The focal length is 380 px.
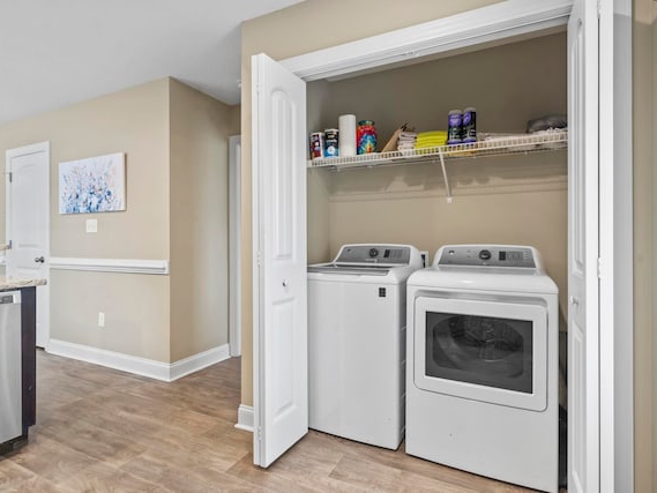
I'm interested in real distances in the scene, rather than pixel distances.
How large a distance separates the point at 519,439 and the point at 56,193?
4362mm

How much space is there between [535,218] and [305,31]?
1.72 metres

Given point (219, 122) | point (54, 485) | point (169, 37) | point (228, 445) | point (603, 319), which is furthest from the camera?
point (219, 122)

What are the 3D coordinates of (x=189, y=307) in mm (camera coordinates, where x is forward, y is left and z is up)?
(3298, 1195, -528)

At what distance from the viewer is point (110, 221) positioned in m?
3.42

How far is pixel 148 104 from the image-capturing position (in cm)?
323

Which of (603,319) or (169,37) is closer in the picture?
(603,319)

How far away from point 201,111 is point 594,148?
124 inches

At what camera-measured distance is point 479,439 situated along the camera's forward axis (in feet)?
5.82

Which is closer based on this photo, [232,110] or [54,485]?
[54,485]

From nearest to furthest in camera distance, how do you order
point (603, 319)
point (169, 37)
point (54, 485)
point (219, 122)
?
point (603, 319)
point (54, 485)
point (169, 37)
point (219, 122)

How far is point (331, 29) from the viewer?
6.75ft

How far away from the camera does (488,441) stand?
1755 mm

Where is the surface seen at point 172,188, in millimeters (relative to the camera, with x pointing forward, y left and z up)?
(3120, 1271, 472)

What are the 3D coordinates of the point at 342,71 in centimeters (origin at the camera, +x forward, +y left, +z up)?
(208, -8, 96)

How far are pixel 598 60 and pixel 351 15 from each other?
1.29 metres

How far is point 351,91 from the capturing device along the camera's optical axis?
110 inches

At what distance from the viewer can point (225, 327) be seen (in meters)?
3.69

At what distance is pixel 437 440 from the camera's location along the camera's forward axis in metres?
1.87

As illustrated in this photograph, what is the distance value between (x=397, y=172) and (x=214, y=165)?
5.99 feet

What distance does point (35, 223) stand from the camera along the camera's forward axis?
4015 mm

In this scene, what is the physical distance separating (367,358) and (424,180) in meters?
1.23

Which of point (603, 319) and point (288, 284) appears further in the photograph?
point (288, 284)
